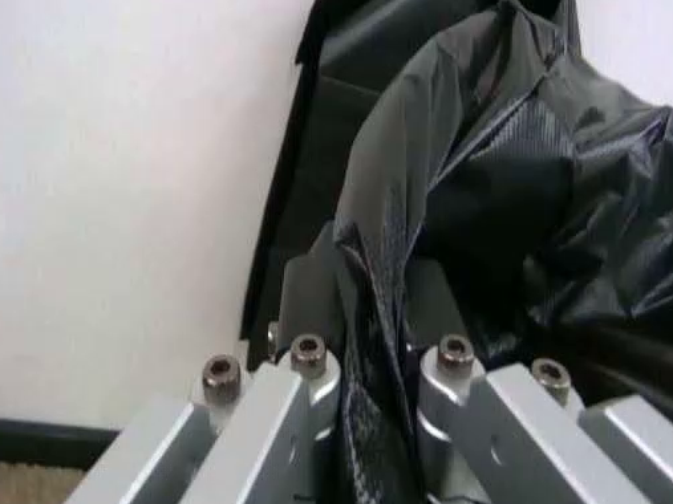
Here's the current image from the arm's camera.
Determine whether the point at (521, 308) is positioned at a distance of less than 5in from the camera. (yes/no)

no

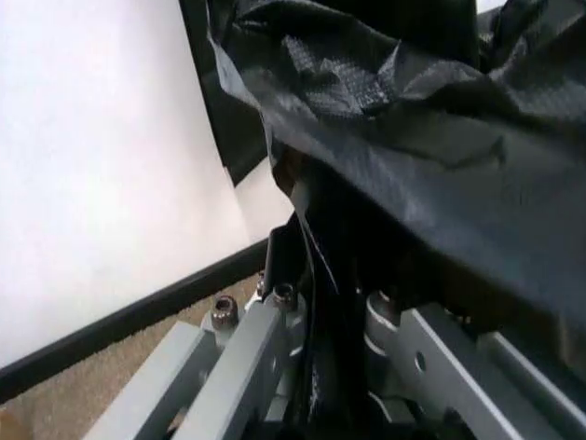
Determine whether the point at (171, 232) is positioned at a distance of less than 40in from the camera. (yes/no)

yes

